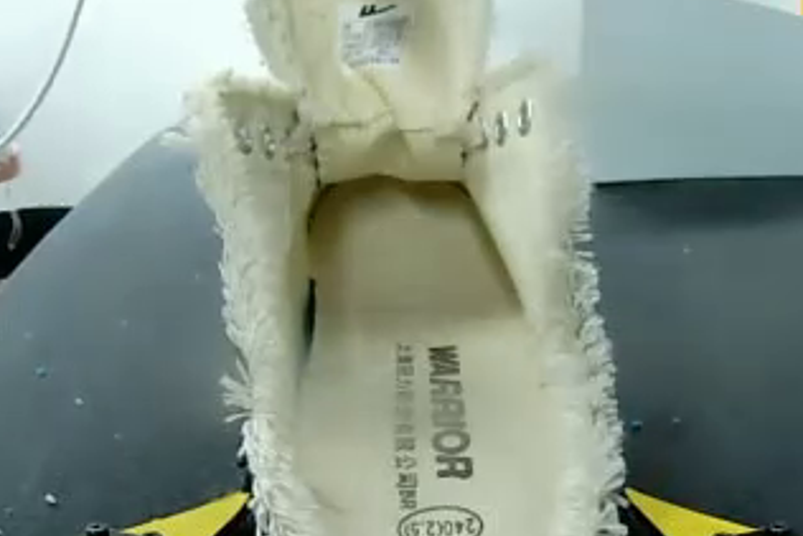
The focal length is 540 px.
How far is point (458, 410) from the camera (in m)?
0.13
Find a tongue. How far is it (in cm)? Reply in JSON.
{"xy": [379, 39], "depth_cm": 16.1}
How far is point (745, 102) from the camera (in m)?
0.34
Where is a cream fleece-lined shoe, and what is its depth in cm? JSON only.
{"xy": [397, 191], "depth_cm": 19.2}
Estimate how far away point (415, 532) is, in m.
0.10
